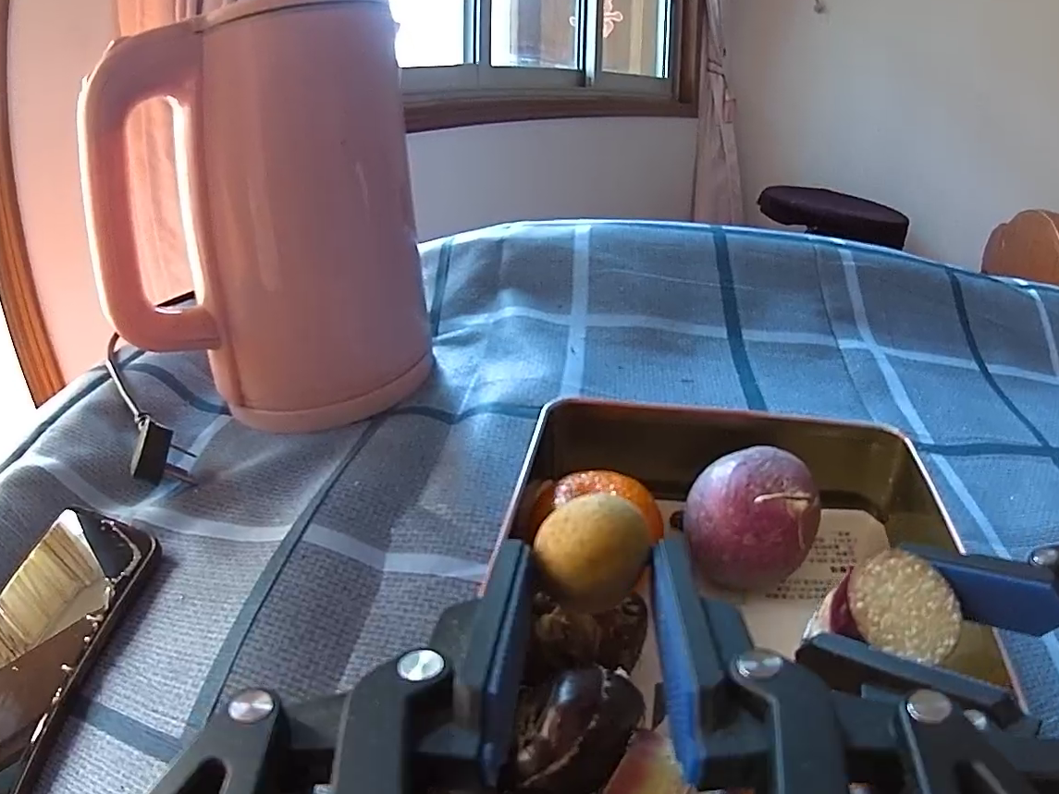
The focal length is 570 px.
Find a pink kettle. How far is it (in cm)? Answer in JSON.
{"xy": [310, 323], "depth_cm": 26.2}
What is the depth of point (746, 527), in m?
0.174
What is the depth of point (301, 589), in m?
0.180
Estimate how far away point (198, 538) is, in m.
0.202
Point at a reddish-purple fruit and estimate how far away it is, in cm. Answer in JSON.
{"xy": [752, 515], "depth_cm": 17.4}
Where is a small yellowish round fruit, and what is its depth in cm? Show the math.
Location: (593, 548)
Endpoints: (549, 593), (635, 507)
Size in the image = √((635 - 549)² + (593 - 507)²) = 122 px
True size ≈ 2.6 cm
Depth = focal length × true size / size in the image = 570 × 2.6 / 122 = 12.1 cm
